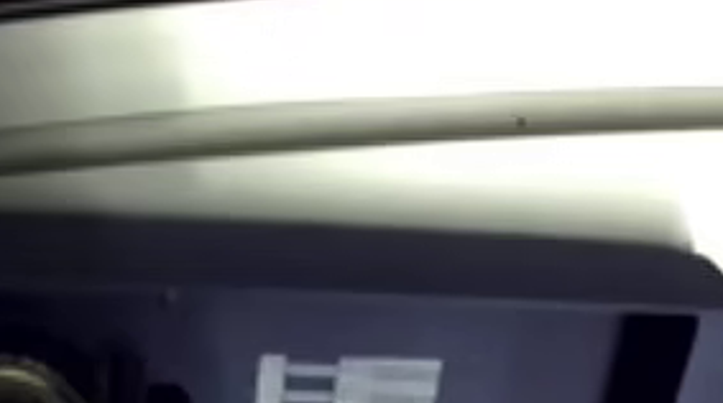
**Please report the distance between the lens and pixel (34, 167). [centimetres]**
17.2 centimeters

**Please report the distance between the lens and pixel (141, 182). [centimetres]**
17.4 centimeters

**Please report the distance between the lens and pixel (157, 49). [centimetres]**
16.7 centimeters

